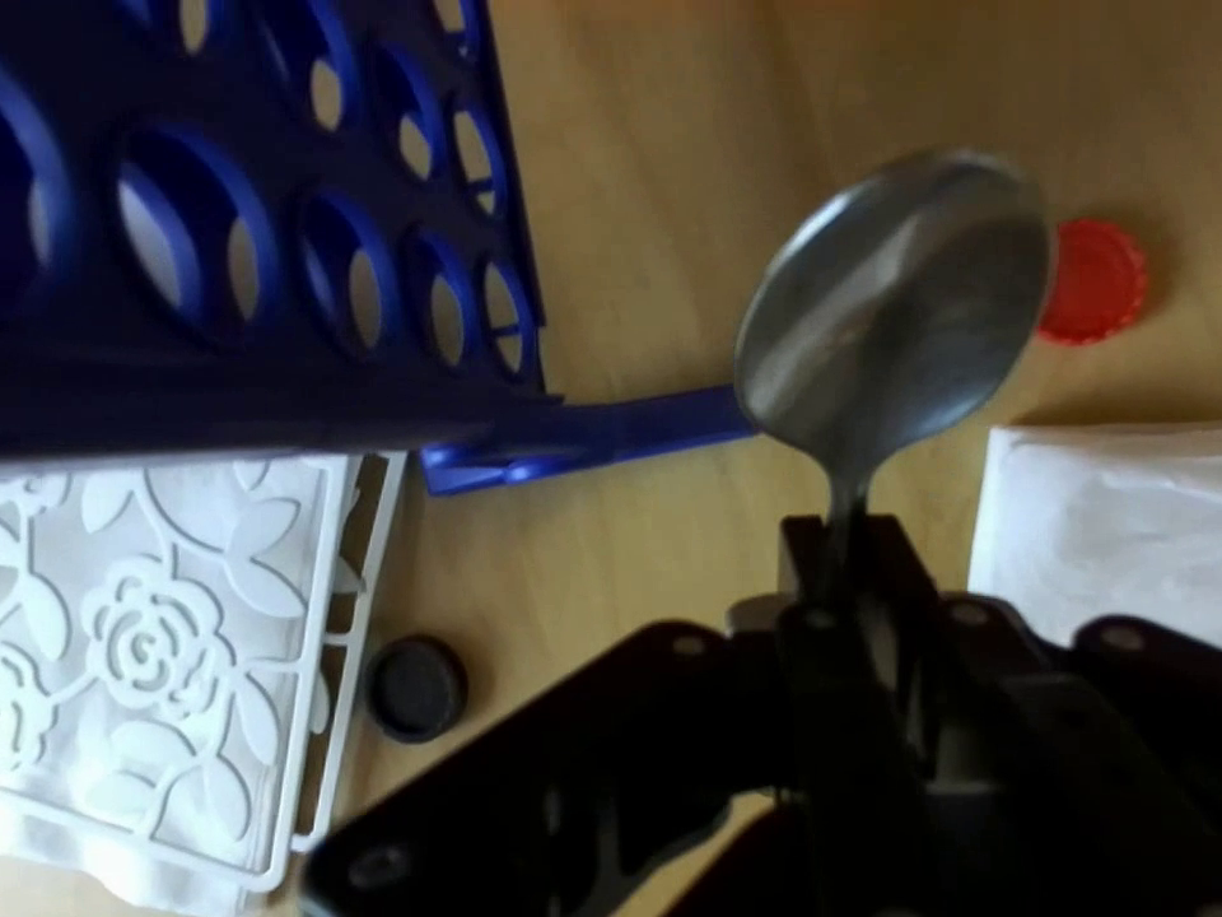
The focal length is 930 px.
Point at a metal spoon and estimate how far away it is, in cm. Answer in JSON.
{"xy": [901, 306], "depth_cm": 13.6}
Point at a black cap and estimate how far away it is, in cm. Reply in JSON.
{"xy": [415, 689], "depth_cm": 28.1}
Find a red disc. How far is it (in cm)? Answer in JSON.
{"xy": [1094, 280], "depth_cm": 24.2}
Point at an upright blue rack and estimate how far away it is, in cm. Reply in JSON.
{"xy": [278, 369], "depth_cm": 12.0}
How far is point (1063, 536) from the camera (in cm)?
24.7
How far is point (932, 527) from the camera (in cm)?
25.7
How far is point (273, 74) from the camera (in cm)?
12.9
